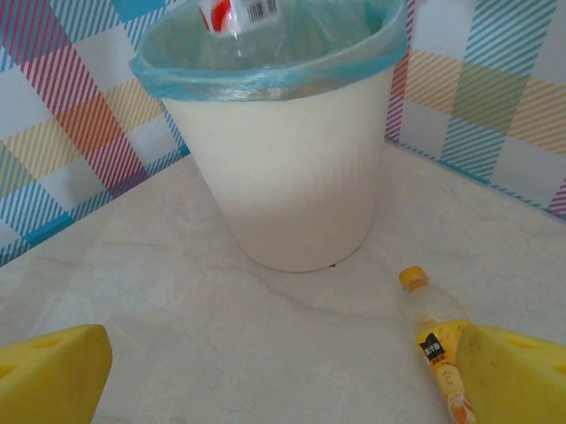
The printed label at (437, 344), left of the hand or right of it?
right
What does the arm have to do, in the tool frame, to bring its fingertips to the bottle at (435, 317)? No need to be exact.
162 millimetres right, then 187 millimetres down, then 211 millimetres forward
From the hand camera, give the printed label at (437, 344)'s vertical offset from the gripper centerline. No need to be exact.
195 millimetres down
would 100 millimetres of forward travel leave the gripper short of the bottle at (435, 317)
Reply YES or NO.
YES
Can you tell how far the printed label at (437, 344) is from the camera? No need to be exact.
~341 millimetres
